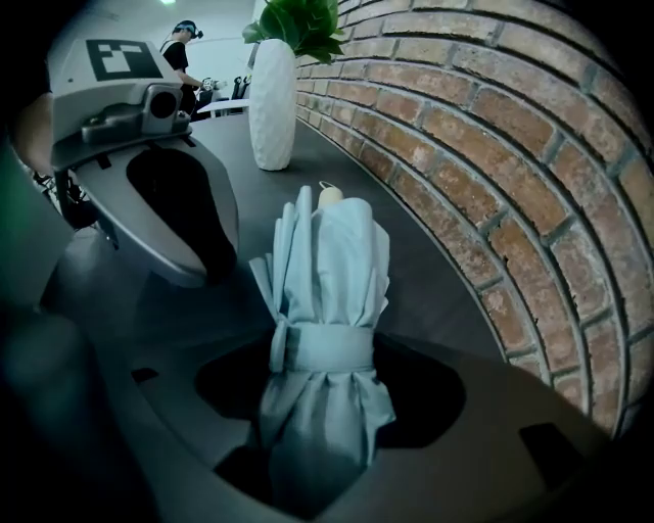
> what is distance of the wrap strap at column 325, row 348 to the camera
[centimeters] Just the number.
6.7
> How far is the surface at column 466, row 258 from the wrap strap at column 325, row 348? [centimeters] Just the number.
24.1
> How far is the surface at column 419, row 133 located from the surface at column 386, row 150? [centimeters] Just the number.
7.7
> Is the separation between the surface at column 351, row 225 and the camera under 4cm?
Nope.
